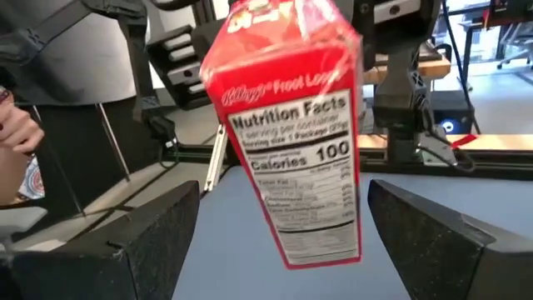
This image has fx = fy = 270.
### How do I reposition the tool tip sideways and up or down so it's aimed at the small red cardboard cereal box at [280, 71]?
left by 6 millimeters, up by 49 millimeters

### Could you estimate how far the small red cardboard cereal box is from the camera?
approx. 74 millimeters

